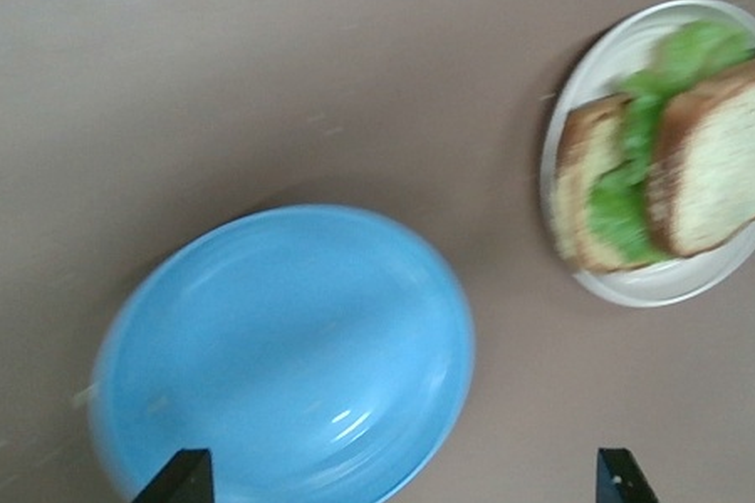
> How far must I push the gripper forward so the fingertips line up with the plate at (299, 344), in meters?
0.204
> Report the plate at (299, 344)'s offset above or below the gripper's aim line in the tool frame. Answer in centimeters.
2.9 down
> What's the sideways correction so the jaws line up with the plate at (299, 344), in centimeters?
7.5 to the left
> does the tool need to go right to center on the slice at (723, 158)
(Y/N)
Y
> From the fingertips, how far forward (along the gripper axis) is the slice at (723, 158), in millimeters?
227
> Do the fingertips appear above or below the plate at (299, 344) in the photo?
below
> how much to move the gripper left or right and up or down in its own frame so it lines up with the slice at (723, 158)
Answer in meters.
0.173 to the right; 0.077 up
